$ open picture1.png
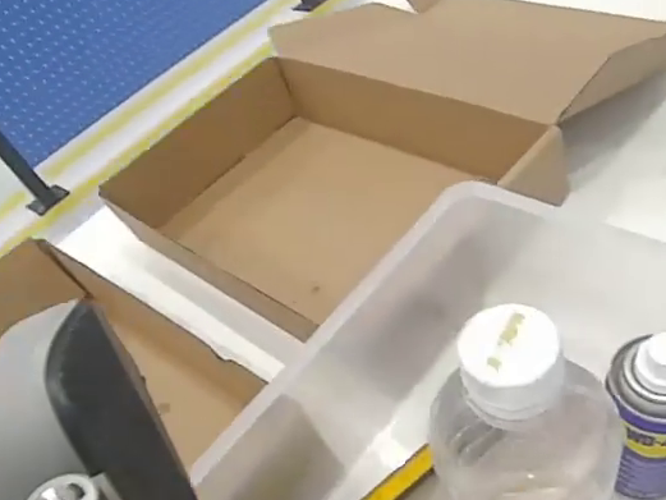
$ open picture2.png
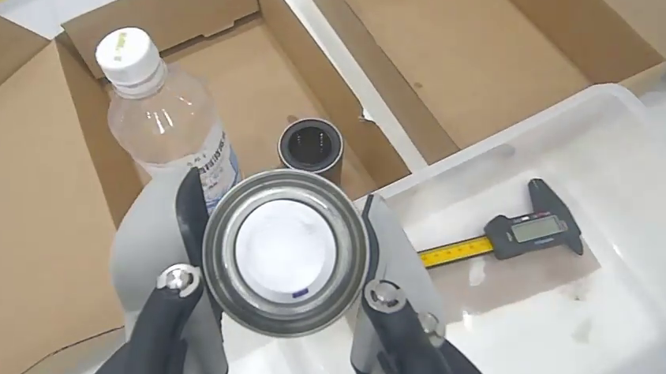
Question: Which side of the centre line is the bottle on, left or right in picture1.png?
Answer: Right.

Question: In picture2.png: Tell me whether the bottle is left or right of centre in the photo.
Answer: Left.

